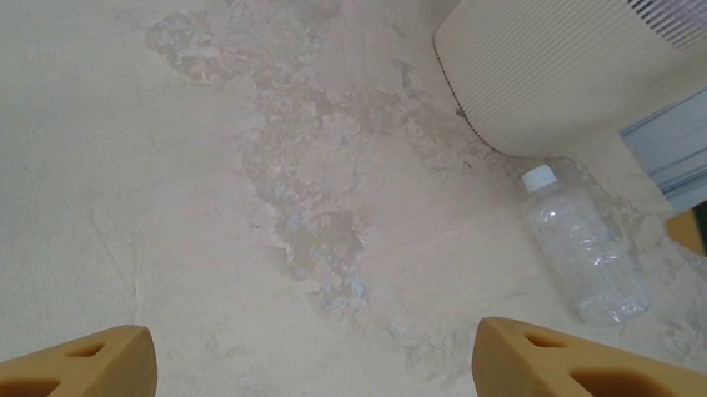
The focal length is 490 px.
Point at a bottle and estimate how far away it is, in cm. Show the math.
Pixel: (587, 255)
Endpoints: (537, 167), (624, 320)
Span in pixels = √((624 - 537)² + (320 - 167)²) = 176 px
Actual span ≈ 15.9 cm
Depth = focal length · actual span / span in pixels = 490 · 15.9 / 176 = 44.3 cm
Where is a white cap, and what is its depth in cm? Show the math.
Pixel: (537, 179)
Endpoints: (525, 183), (552, 171)
Span in pixels = √((552 - 525)² + (183 - 171)²) = 30 px
Actual span ≈ 3.1 cm
Depth = focal length · actual span / span in pixels = 490 · 3.1 / 30 = 50.6 cm
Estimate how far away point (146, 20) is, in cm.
42.2
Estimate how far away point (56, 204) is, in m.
0.313
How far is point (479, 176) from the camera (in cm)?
52.3
